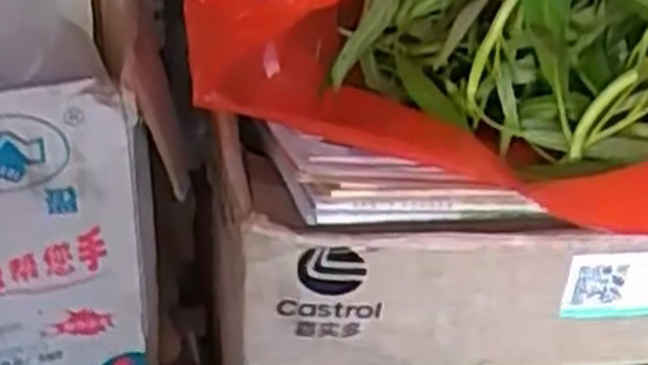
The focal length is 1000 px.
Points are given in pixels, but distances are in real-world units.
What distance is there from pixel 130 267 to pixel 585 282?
25.4cm

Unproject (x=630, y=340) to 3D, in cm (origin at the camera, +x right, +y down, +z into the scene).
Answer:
(15.4, 7.9, 51.5)

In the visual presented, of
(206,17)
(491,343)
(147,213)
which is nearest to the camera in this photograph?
(206,17)

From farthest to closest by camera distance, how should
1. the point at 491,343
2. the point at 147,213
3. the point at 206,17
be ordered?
1. the point at 147,213
2. the point at 491,343
3. the point at 206,17

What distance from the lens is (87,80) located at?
51.2 centimetres

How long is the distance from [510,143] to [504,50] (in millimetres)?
44

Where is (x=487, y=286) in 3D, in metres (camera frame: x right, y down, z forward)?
(0.077, 0.049, 0.479)

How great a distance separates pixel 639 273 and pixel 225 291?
0.203 meters

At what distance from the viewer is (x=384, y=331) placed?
1.615 ft

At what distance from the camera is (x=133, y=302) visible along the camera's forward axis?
0.595m

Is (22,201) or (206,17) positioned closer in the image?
(206,17)

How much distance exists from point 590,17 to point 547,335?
0.158 m

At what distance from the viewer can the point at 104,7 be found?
67.3cm

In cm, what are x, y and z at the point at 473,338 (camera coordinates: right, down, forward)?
(7.3, 7.6, 49.9)

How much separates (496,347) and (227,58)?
19.6 centimetres

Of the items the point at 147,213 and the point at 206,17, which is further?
the point at 147,213

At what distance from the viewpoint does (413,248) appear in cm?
46.3

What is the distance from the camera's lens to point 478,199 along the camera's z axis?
468mm

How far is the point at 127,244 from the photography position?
1.868ft

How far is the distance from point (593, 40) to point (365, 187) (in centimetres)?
14.4

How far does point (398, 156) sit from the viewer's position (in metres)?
0.449

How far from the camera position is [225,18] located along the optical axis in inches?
17.31

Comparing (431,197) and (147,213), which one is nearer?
(431,197)
